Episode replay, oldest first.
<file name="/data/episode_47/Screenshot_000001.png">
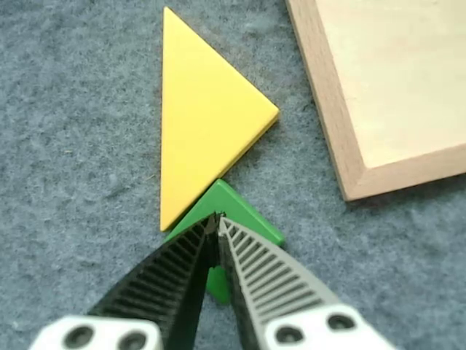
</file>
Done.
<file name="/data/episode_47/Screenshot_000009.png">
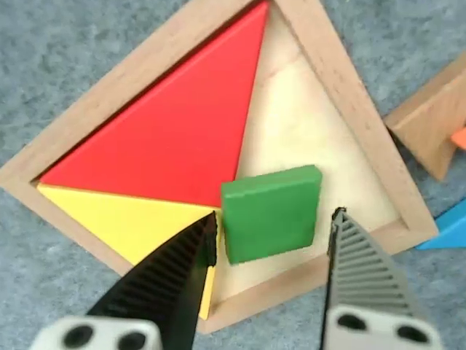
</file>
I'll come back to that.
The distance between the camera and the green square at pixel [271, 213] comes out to 119 millimetres.
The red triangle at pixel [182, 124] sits 105 millimetres from the camera.
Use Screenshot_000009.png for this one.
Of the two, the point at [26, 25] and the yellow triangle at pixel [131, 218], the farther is the yellow triangle at pixel [131, 218].
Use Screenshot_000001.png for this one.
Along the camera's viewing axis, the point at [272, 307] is 81 millimetres out.
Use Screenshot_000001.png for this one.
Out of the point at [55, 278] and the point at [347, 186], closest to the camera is the point at [347, 186].
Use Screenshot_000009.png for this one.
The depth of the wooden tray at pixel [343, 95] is 101 millimetres.
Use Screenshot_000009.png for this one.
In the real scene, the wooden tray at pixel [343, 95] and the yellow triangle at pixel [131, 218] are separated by 88 millimetres, point to point.
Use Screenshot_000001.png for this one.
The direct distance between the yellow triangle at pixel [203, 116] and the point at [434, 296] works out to 114 millimetres.
